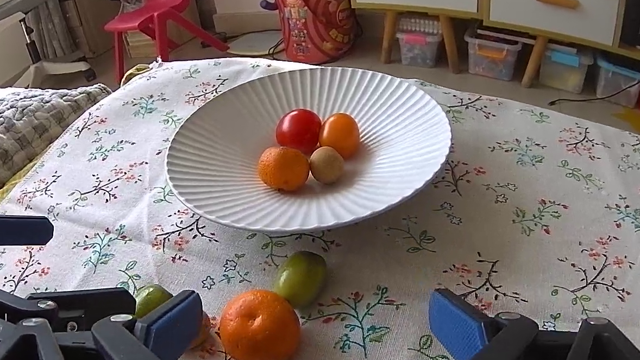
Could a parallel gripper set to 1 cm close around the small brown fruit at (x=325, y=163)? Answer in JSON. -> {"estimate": false}
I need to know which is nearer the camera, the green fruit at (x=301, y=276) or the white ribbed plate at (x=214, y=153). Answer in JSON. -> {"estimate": "green fruit"}
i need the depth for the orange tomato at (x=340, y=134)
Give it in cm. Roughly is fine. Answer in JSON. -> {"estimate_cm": 30}
